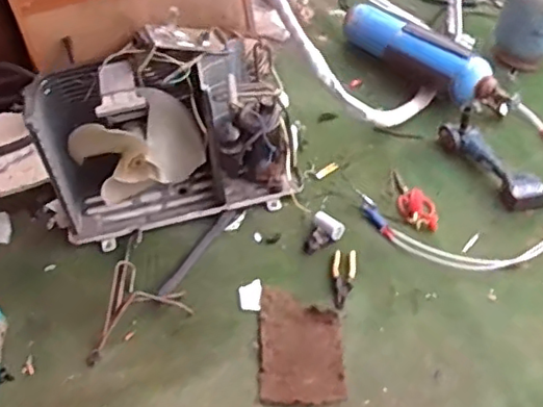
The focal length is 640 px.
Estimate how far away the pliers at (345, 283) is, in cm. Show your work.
Edges: (339, 250), (339, 310)
Actual span across the view: about 17.4 cm
Span in pixels = 310 - 250 = 60 px
Distance = focal length * actual span / span in pixels = 640 * 17.4 / 60 = 185.6 cm
